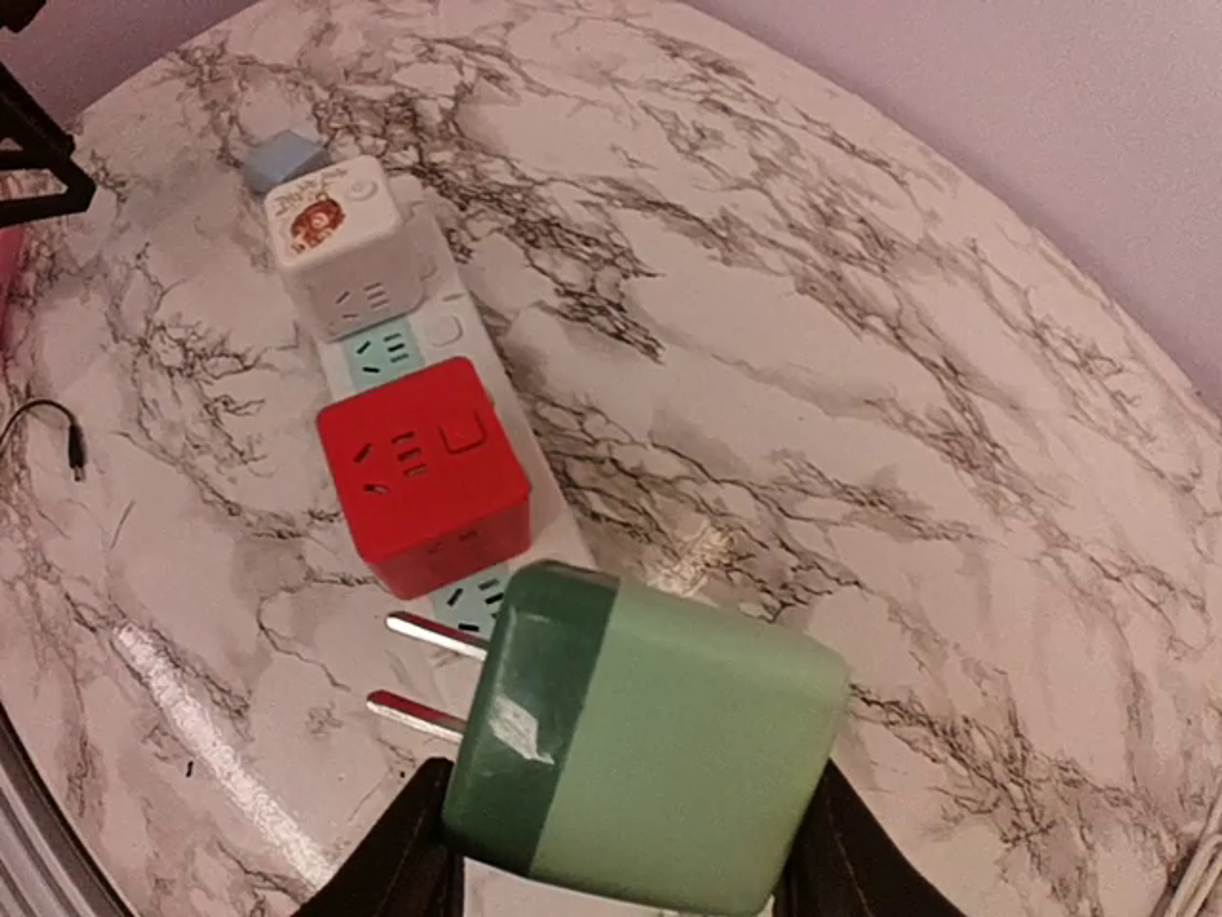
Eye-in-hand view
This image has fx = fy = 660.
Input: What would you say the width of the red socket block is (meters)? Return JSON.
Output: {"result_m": 0.058}
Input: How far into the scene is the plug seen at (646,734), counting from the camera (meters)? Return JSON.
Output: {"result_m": 0.074}
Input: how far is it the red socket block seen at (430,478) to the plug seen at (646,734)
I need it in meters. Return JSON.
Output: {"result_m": 0.147}
